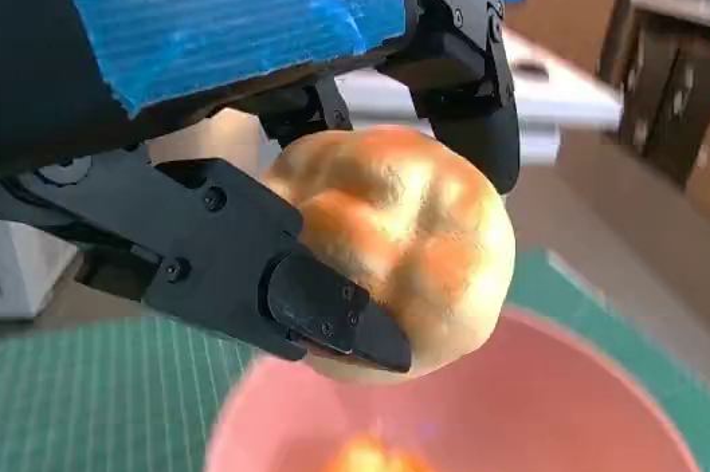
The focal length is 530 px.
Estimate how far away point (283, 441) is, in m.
0.224
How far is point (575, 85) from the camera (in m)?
0.993
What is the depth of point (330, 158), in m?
0.128
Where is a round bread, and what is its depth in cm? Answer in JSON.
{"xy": [400, 215], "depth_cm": 12.4}
